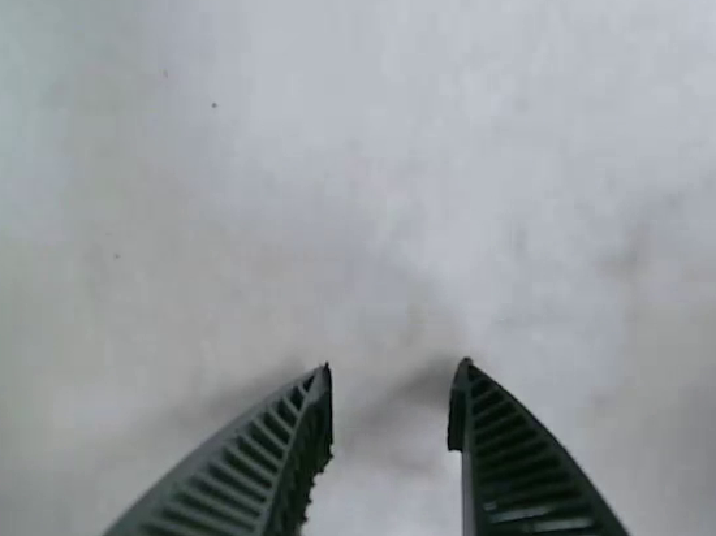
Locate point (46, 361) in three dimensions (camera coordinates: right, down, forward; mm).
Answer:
(-72, 21, 136)

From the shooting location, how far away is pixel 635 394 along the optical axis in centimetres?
12.4

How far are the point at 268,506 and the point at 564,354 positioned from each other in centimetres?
7.1

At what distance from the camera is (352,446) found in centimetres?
13.0

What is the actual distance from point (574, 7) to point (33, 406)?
0.15 metres

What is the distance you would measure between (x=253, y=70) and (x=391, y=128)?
3.3 cm

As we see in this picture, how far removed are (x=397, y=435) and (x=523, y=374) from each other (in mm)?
31

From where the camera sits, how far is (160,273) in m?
0.13

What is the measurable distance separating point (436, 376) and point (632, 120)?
0.222 ft

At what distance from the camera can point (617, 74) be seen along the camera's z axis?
0.405ft

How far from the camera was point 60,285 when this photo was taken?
0.444 ft

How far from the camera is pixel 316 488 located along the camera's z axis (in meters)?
0.13

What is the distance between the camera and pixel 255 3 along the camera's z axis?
0.13 m

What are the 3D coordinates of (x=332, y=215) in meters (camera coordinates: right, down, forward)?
(-0.006, -0.012, 0.129)

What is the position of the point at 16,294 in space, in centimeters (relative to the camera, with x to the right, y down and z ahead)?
(-7.8, 0.6, 13.6)

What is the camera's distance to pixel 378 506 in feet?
0.43

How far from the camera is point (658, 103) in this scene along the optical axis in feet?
0.40

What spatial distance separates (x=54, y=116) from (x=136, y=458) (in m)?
0.08
